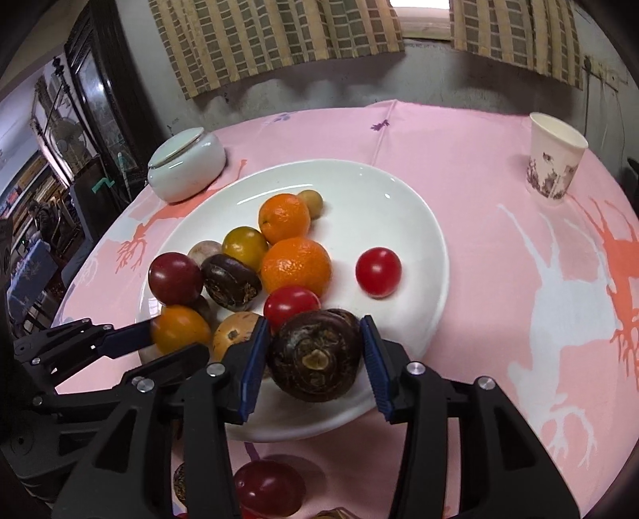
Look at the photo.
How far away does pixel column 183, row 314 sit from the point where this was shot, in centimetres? 13.7 centimetres
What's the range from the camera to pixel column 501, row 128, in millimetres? 260 millimetres
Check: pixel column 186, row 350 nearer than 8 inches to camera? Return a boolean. true
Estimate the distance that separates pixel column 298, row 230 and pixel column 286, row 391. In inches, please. 4.8 inches
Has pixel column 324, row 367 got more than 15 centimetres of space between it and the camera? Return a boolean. false
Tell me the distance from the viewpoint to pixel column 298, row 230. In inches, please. 7.4 inches
